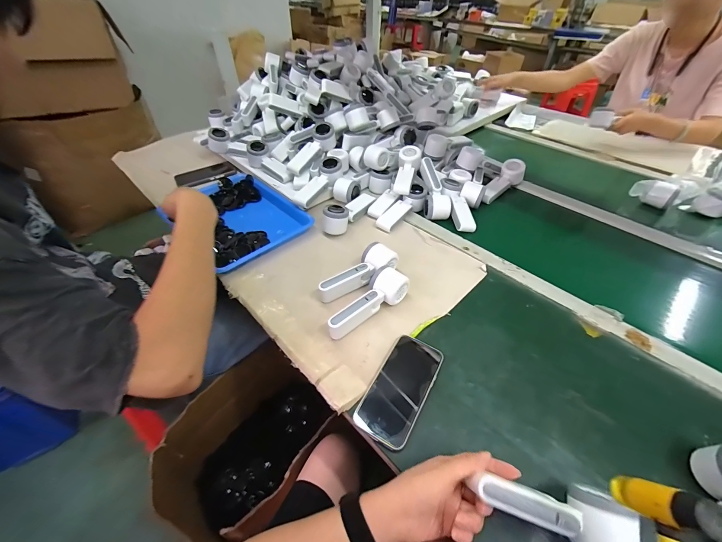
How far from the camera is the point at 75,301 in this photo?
342mm

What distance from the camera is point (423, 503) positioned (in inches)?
11.82

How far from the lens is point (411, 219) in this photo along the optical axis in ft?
2.455

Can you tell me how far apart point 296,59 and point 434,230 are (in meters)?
0.822

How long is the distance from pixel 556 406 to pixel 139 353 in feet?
1.778

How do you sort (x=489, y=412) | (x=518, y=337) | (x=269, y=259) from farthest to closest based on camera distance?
(x=269, y=259) > (x=518, y=337) > (x=489, y=412)

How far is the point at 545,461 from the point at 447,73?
5.087 ft

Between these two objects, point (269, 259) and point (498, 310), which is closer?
point (498, 310)

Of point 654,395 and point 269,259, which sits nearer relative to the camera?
point 654,395

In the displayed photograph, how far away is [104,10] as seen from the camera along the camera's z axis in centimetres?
161.9

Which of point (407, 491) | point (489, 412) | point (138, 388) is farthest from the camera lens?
point (489, 412)

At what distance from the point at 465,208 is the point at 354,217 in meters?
0.266

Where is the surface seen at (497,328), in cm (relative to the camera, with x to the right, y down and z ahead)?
(23.8, 10.1, 53.6)

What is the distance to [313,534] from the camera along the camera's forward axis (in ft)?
0.991

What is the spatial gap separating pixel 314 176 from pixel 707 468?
0.828 m

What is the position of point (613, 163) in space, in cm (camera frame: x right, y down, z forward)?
(81.0, -34.6, 98.5)

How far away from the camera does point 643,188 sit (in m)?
0.793

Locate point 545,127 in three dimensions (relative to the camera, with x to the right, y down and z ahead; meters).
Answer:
(0.745, -0.580, 1.237)

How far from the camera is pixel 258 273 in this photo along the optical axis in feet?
2.034

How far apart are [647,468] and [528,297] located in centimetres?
27.6

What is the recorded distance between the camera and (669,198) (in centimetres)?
76.3

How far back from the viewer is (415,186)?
0.765 meters

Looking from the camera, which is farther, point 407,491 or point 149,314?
point 149,314
